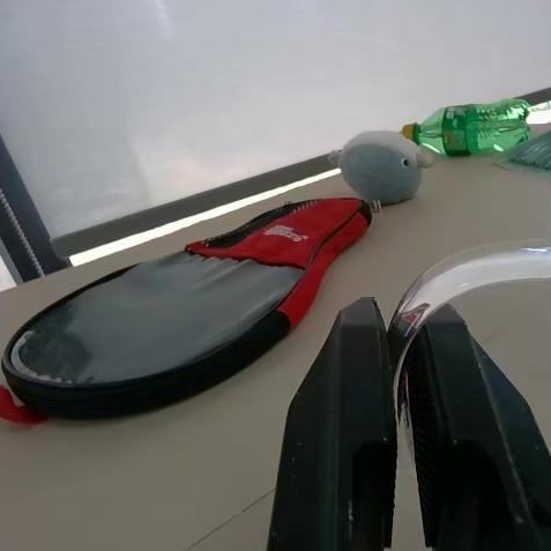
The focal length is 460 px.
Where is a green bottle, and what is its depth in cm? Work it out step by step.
Location: (470, 128)
Edge pixels: (464, 106), (470, 154)
Apparent span = √((470 − 464)² + (154 − 106)²) = 48 px
Physical span ≈ 5.9 cm
Distance from the camera = focal length × physical span ÷ apparent span = 460 × 5.9 ÷ 48 = 56.5 cm
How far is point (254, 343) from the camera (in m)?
0.244
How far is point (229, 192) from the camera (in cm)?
70.3
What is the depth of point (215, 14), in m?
0.618
